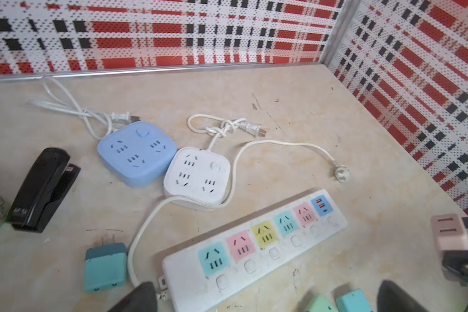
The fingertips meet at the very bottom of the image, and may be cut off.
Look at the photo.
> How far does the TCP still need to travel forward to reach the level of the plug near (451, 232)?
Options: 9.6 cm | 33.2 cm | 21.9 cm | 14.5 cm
9.6 cm
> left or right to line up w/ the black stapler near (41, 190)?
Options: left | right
left
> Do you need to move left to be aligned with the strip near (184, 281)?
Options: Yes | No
Yes
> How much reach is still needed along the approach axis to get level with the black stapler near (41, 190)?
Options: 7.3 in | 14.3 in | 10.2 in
7.3 in
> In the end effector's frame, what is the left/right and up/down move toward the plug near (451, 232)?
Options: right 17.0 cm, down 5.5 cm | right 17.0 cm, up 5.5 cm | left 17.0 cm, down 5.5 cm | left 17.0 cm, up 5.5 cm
right 17.0 cm, down 5.5 cm
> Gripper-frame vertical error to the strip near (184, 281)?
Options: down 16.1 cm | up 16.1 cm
down 16.1 cm
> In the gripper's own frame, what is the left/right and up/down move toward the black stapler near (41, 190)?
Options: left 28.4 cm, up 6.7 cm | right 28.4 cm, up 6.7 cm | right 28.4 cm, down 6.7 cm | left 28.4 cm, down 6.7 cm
left 28.4 cm, down 6.7 cm
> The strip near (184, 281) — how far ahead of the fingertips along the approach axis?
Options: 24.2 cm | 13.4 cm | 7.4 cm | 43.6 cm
13.4 cm
